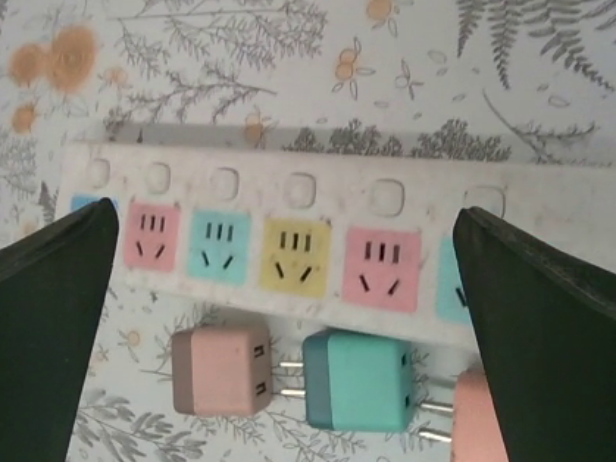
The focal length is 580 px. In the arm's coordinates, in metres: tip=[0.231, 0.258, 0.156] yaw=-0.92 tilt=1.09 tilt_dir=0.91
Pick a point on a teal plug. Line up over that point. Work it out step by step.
Teal plug: pixel (359, 378)
Spot straight below the gripper: (405, 228)
Gap right in the image ≈ -0.023 m
Gap up in the image ≈ -0.067 m
Image right, in the arm's axes = (cos(yaw), sin(yaw)) = (cos(-0.92), sin(-0.92)) = (0.606, -0.796)
Image up, in the arm's axes = (-sin(yaw), cos(yaw)) = (0.796, 0.606)
Move = gap right × image right + gap up × image up = -0.023 × (0.606, -0.796) + (-0.067) × (0.796, 0.606) = (-0.067, -0.022) m
Goal = tip + move = (0.231, 0.258) + (-0.067, -0.022) = (0.164, 0.236) m
Length of the move = √((-0.067)² + (-0.022)²) = 0.071 m
Lined up to begin with (within 0.02 m)? 0.071 ≥ 0.02, so no
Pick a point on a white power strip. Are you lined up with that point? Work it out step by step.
White power strip: pixel (362, 199)
Spot straight below the gripper: (405, 228)
Gap right in the image ≈ -0.020 m
Gap up in the image ≈ 0.012 m
Image right, in the arm's axes = (cos(yaw), sin(yaw)) = (cos(-0.92), sin(-0.92)) = (0.606, -0.796)
Image up, in the arm's axes = (-sin(yaw), cos(yaw)) = (0.796, 0.606)
Move = gap right × image right + gap up × image up = -0.020 × (0.606, -0.796) + 0.012 × (0.796, 0.606) = (-0.003, 0.023) m
Goal = tip + move = (0.231, 0.258) + (-0.003, 0.023) = (0.228, 0.281) m
Length of the move = √((-0.003)² + 0.023²) = 0.023 m
Lined up (within 0.02 m)? 0.023 ≥ 0.02, so no
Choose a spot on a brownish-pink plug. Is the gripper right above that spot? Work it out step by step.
Brownish-pink plug: pixel (222, 372)
Spot straight below the gripper: (405, 228)
Gap right in the image ≈ -0.094 m
Gap up in the image ≈ -0.071 m
Image right, in the arm's axes = (cos(yaw), sin(yaw)) = (cos(-0.92), sin(-0.92)) = (0.606, -0.796)
Image up, in the arm's axes = (-sin(yaw), cos(yaw)) = (0.796, 0.606)
Move = gap right × image right + gap up × image up = -0.094 × (0.606, -0.796) + (-0.071) × (0.796, 0.606) = (-0.113, 0.032) m
Goal = tip + move = (0.231, 0.258) + (-0.113, 0.032) = (0.118, 0.290) m
Length of the move = √((-0.113)² + 0.032²) = 0.117 m
Lined up (within 0.02 m)? 0.117 ≥ 0.02, so no
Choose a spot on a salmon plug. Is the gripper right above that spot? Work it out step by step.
Salmon plug: pixel (480, 427)
Spot straight below the gripper: (405, 228)
Gap right in the image ≈ 0.027 m
Gap up in the image ≈ -0.080 m
Image right, in the arm's axes = (cos(yaw), sin(yaw)) = (cos(-0.92), sin(-0.92)) = (0.606, -0.796)
Image up, in the arm's axes = (-sin(yaw), cos(yaw)) = (0.796, 0.606)
Move = gap right × image right + gap up × image up = 0.027 × (0.606, -0.796) + (-0.080) × (0.796, 0.606) = (-0.047, -0.070) m
Goal = tip + move = (0.231, 0.258) + (-0.047, -0.070) = (0.184, 0.188) m
Length of the move = √((-0.047)² + (-0.070)²) = 0.084 m
Lined up (within 0.02 m)? 0.084 ≥ 0.02, so no
